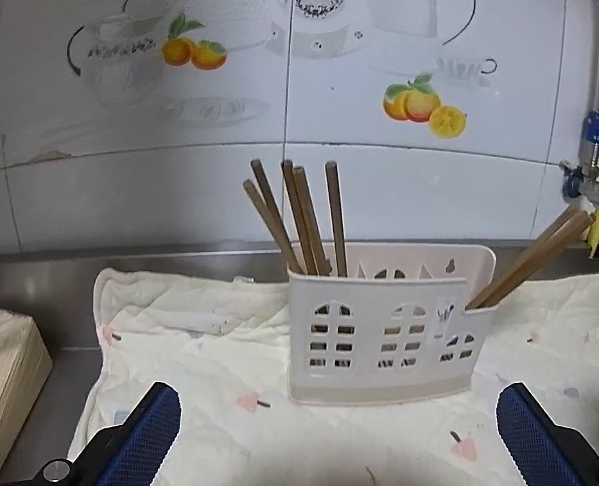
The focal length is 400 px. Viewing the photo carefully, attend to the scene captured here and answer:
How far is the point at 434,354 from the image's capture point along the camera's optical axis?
339 millimetres

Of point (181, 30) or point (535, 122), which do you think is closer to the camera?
point (181, 30)

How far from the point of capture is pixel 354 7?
34.4 cm

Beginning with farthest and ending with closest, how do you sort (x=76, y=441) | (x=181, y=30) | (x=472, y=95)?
(x=472, y=95) → (x=181, y=30) → (x=76, y=441)

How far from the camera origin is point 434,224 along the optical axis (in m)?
0.450

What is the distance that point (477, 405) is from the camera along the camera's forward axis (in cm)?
34.8

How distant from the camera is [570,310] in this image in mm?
466

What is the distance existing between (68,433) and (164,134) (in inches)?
12.38

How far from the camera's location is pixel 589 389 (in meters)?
0.348

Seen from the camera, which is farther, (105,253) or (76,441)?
(105,253)

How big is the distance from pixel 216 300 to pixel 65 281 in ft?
0.600

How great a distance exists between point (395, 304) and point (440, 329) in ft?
0.182

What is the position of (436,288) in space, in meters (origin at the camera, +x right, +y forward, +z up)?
(0.110, 0.305, -0.036)

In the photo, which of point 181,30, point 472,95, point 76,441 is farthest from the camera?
point 472,95

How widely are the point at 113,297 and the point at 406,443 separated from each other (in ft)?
1.065

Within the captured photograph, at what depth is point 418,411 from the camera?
0.345 meters

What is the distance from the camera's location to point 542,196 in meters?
0.449

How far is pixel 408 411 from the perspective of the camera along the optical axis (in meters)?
0.347

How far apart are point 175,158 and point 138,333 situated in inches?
7.47

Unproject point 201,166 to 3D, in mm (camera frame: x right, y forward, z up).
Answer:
(-101, 395, 79)

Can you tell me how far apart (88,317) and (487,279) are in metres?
0.439

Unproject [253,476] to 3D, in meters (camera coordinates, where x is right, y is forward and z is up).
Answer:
(-0.041, 0.280, -0.187)
